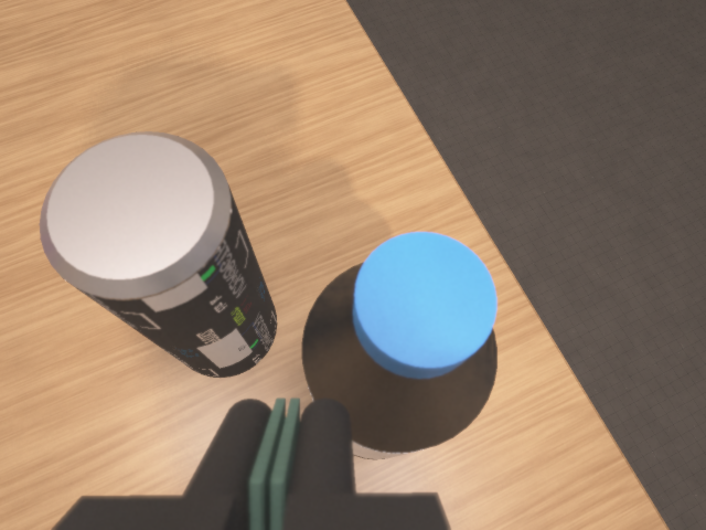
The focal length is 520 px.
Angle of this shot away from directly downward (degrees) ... 22
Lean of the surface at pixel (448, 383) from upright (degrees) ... 27
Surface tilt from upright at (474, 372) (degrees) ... 27
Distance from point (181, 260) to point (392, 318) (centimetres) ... 6.3
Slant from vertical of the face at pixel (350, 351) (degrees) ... 27
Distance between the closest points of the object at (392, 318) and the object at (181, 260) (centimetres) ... 2.8
